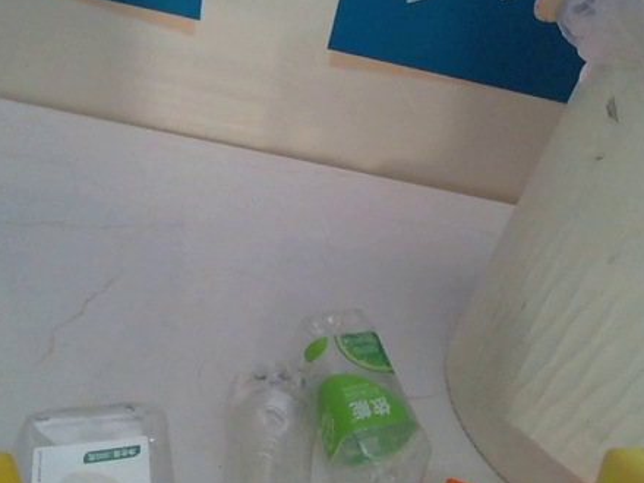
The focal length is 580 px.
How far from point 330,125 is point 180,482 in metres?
0.395

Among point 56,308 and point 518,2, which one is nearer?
point 56,308

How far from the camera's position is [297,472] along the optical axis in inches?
13.20

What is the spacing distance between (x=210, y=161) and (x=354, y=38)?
19.0cm

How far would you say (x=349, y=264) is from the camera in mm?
536

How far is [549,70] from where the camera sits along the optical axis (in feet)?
1.876

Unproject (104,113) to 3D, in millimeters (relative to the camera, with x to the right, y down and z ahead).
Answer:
(-234, -138, 616)

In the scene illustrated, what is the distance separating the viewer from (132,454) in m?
0.308

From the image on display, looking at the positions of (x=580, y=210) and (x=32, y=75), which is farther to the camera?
(x=32, y=75)

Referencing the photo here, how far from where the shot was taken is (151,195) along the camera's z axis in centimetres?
54.4

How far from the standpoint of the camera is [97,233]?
1.616 ft

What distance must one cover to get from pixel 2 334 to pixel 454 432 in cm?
33.9

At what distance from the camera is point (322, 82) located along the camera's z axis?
23.09 inches

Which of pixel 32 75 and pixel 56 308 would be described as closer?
pixel 56 308

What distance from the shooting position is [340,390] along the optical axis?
1.213 feet

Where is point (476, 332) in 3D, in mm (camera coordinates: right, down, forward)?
(111, 66, 416)

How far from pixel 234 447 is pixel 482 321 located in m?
0.189

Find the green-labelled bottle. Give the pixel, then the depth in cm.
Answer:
(365, 420), 35.5 cm
